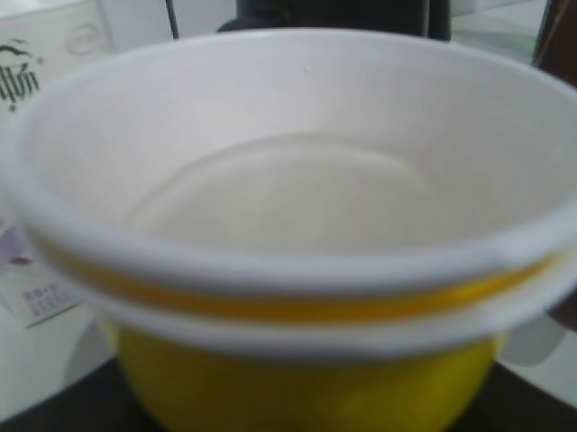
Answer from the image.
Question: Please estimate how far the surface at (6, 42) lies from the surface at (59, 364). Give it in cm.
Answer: about 9.1 centimeters

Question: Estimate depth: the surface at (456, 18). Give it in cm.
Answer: about 40.6 centimeters

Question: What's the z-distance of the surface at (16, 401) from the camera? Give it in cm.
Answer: about 12.4 centimeters

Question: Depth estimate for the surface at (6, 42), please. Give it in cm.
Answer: about 10.5 centimeters

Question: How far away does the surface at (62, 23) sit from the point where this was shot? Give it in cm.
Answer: about 11.0 centimeters

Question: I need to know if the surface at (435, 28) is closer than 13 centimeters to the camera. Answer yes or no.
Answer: no

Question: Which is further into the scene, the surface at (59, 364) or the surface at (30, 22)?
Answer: the surface at (59, 364)

